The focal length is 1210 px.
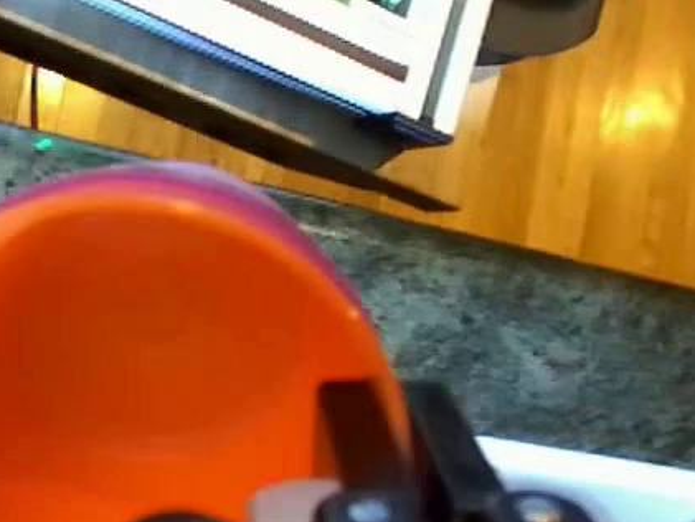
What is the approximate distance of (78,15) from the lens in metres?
0.542

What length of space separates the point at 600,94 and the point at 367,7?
1131 millimetres

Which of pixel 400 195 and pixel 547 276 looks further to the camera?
pixel 400 195

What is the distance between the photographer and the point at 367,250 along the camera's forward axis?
0.532 meters

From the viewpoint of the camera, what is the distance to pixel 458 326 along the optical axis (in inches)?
22.05

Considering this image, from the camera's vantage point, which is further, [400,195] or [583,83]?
[583,83]

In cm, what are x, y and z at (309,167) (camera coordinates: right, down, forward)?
(-2.1, -4.9, 65.0)

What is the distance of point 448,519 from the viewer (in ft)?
0.452

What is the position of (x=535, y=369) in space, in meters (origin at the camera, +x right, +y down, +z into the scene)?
(0.086, 0.051, 0.586)

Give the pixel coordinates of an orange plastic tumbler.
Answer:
[101,395]

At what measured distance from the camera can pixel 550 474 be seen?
22.82 inches

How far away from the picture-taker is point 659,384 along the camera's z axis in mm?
628

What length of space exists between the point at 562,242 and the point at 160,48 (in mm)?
1143

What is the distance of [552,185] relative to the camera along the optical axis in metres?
1.631

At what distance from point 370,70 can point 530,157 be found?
1.047 m

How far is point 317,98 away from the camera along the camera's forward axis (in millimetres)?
601

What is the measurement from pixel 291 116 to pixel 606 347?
0.618 feet
